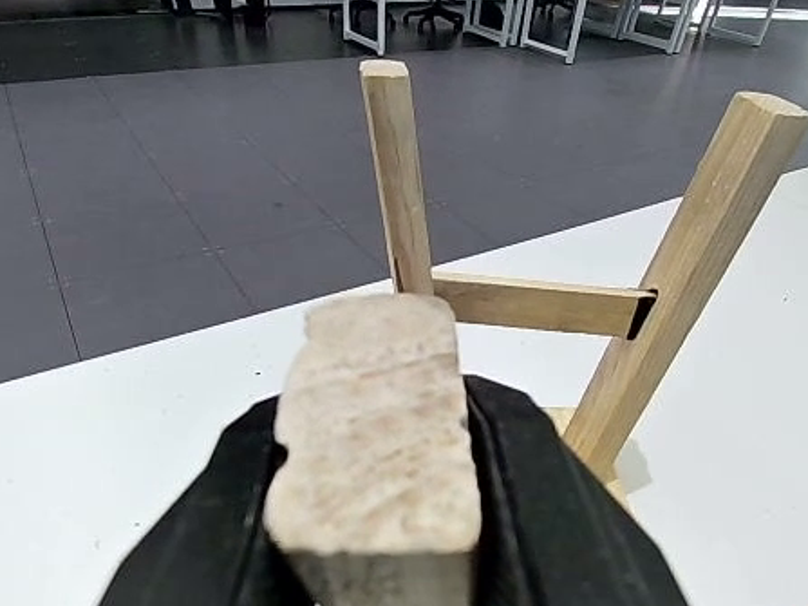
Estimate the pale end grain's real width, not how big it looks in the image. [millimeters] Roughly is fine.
Maybe 24 millimeters.
